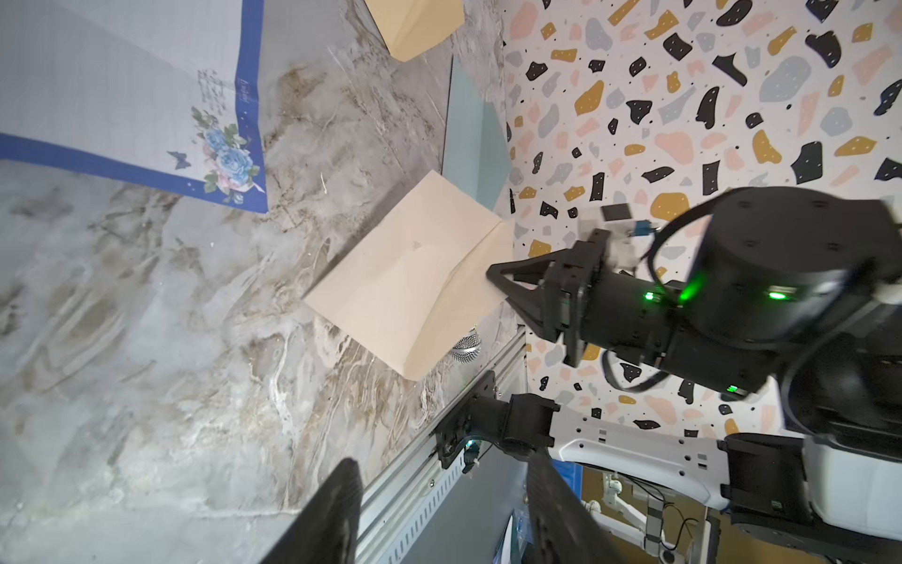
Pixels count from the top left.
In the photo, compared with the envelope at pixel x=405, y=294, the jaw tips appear lower.
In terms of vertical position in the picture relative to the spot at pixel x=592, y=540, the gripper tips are further up.
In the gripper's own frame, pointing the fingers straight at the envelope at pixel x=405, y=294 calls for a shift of 0.039 meters left and 0.051 meters down.
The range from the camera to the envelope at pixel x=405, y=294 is 0.305 meters.
